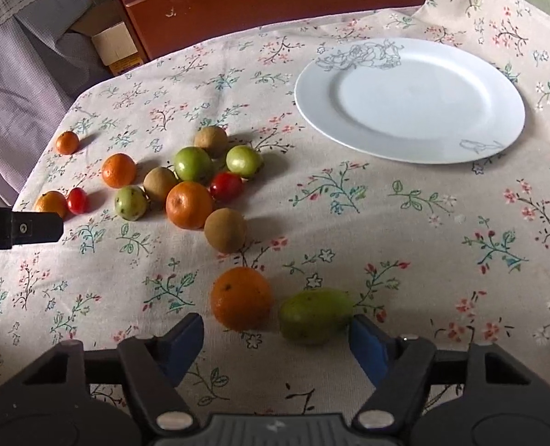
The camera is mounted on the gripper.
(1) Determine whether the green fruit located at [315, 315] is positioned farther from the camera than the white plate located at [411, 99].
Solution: No.
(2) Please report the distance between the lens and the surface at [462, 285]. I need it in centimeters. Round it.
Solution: 17 cm.
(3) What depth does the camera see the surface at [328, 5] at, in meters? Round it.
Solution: 0.38 m.
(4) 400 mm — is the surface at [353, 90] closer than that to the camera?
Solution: Yes.
